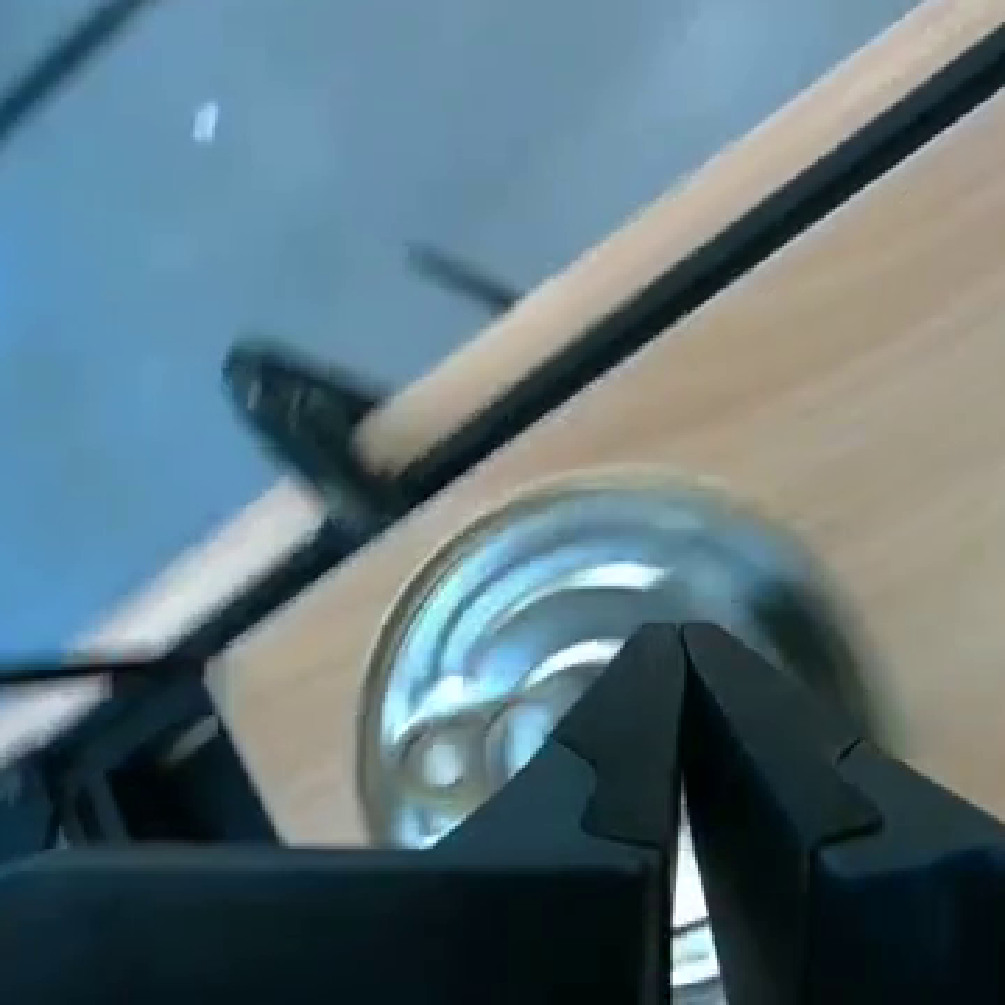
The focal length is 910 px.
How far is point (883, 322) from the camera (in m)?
0.173
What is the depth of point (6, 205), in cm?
93.4
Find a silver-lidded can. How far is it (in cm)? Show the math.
Location: (584, 629)
Endpoints: (365, 703), (816, 566)
Span in pixels = √((816 - 365)² + (703 - 566)²) = 471 px
Real span ≈ 9.6 cm
Distance from the camera = focal length × real span / span in pixels = 910 × 9.6 / 471 = 18.5 cm
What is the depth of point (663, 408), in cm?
18.3
